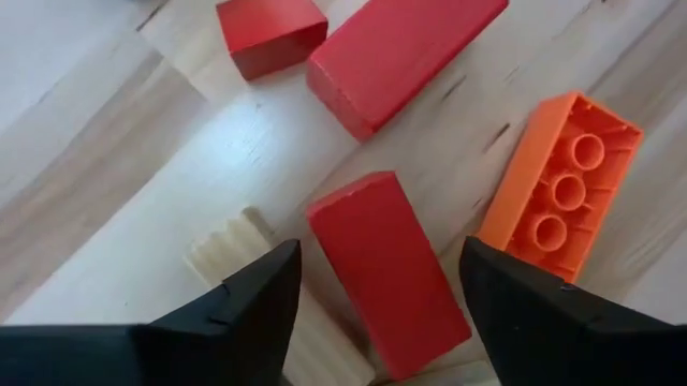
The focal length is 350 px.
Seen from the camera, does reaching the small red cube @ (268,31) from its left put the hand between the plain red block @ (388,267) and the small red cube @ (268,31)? no
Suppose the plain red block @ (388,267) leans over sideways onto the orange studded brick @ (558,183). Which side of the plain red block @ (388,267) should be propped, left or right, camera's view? right
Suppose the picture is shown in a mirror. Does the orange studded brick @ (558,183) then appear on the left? yes
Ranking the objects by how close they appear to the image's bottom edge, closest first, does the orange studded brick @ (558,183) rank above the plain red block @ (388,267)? no
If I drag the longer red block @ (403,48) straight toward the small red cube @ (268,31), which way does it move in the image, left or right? left
